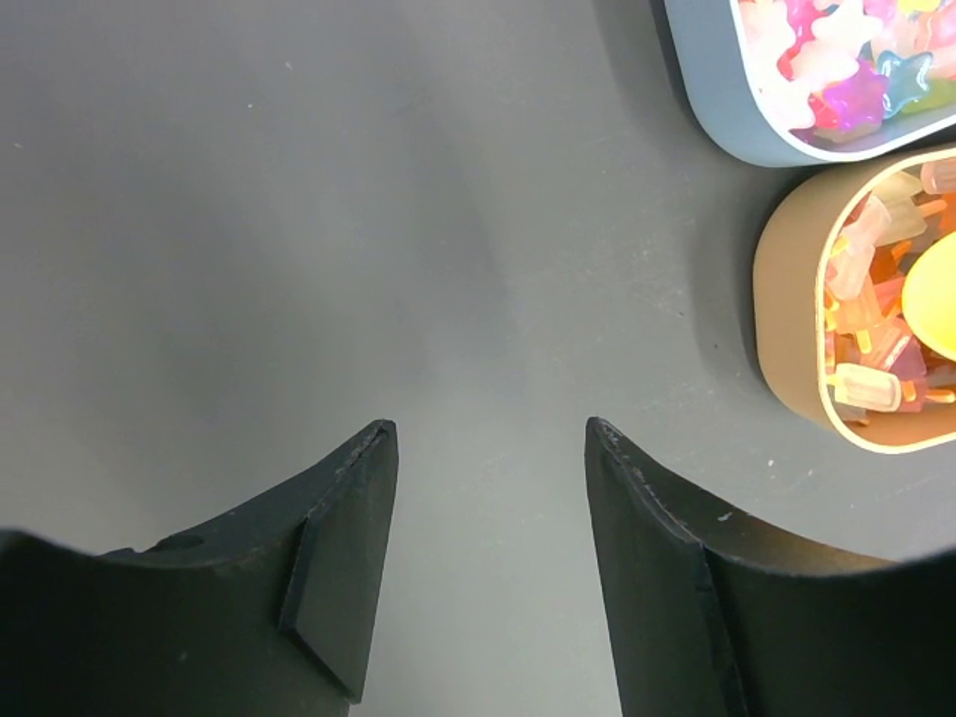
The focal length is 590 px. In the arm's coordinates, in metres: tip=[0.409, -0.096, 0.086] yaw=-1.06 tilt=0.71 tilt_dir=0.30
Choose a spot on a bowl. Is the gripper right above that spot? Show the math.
Bowl: at (705, 29)
Spot straight below the gripper: (459, 379)
Gap right in the picture ≈ 0.072 m
Gap up in the picture ≈ 0.111 m
Picture right, in the arm's axes = (cos(yaw), sin(yaw)) = (cos(-1.06), sin(-1.06)) = (0.489, -0.872)
Picture up, in the arm's axes = (-sin(yaw), cos(yaw)) = (0.872, 0.489)
Move = gap right * picture right + gap up * picture up = 0.072 * (0.489, -0.872) + 0.111 * (0.872, 0.489) = (0.132, -0.009) m
Target = tip + move = (0.409, -0.096) + (0.132, -0.009) = (0.541, -0.105) m
Distance to move = sqrt(0.132^2 + (-0.009)^2) = 0.132 m
Lined up (within 0.02 m)? 0.132 >= 0.02, so no
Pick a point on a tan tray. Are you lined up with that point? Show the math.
Tan tray: at (801, 230)
Spot straight below the gripper: (459, 379)
Gap right in the picture ≈ 0.113 m
Gap up in the picture ≈ 0.052 m
Picture right, in the arm's axes = (cos(yaw), sin(yaw)) = (cos(-1.06), sin(-1.06)) = (0.489, -0.872)
Picture up, in the arm's axes = (-sin(yaw), cos(yaw)) = (0.872, 0.489)
Move = gap right * picture right + gap up * picture up = 0.113 * (0.489, -0.872) + 0.052 * (0.872, 0.489) = (0.101, -0.073) m
Target = tip + move = (0.409, -0.096) + (0.101, -0.073) = (0.510, -0.169) m
Distance to move = sqrt(0.101^2 + (-0.073)^2) = 0.125 m
Lined up (within 0.02 m)? 0.125 >= 0.02, so no
